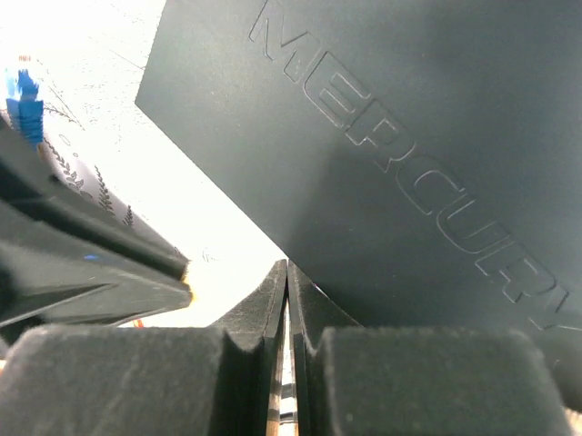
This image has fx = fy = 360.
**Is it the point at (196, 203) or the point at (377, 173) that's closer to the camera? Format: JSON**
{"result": "point at (377, 173)"}

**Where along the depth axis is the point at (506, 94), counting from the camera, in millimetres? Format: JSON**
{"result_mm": 82}

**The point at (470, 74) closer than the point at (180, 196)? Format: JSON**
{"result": true}

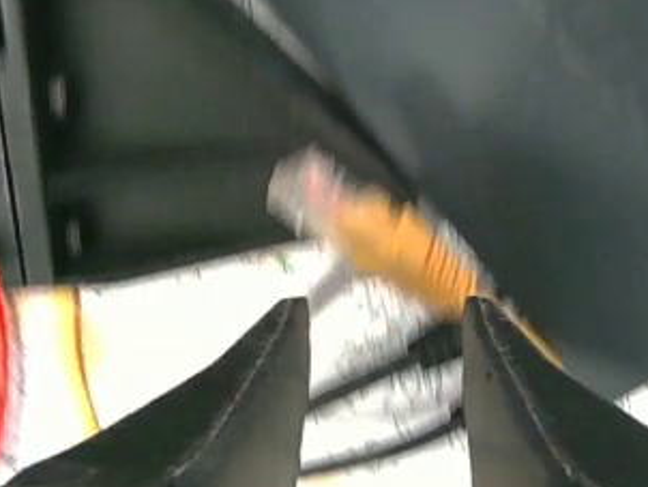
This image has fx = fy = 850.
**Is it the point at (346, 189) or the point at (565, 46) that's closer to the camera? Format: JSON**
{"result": "point at (565, 46)"}

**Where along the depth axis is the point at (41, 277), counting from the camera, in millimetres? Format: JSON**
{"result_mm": 162}

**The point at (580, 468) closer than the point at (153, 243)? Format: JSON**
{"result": true}

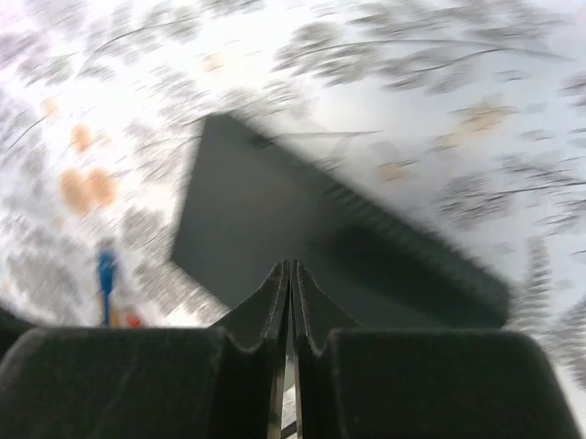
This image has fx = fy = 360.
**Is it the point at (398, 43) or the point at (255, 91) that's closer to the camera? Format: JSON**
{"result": "point at (398, 43)"}

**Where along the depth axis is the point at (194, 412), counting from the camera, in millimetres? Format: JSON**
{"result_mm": 29}

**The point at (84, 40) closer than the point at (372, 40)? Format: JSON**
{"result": false}

